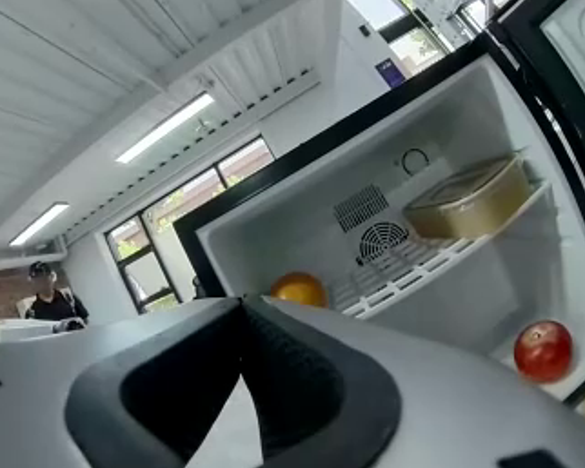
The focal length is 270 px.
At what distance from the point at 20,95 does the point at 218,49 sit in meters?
1.625

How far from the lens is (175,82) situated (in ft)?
6.368

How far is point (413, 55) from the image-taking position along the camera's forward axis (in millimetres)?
3494

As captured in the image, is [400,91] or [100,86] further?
[100,86]

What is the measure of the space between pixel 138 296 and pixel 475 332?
4.872 meters

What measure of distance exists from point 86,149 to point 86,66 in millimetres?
951

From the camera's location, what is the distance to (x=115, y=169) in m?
2.950

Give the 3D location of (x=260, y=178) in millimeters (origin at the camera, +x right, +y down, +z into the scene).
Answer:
(-30, -52, 260)

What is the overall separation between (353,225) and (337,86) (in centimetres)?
356.9

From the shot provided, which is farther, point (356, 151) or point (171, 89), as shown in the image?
point (171, 89)

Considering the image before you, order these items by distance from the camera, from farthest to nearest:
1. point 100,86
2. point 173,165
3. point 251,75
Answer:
point 173,165
point 251,75
point 100,86

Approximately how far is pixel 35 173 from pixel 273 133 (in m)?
3.070

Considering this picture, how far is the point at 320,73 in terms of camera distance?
323.4 cm

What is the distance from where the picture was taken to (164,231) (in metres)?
4.130

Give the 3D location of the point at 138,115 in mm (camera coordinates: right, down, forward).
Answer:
(-1435, -1071, 2143)

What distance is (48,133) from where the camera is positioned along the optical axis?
5.804ft

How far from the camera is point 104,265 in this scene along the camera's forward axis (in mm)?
4114

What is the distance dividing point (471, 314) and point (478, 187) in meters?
0.271

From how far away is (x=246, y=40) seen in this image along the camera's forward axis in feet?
6.378

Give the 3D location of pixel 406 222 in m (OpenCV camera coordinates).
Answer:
(0.185, -0.014, 0.448)

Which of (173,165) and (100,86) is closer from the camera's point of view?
(100,86)

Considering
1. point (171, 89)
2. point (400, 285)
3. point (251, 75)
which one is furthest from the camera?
point (251, 75)

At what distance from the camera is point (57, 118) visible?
168.1 cm
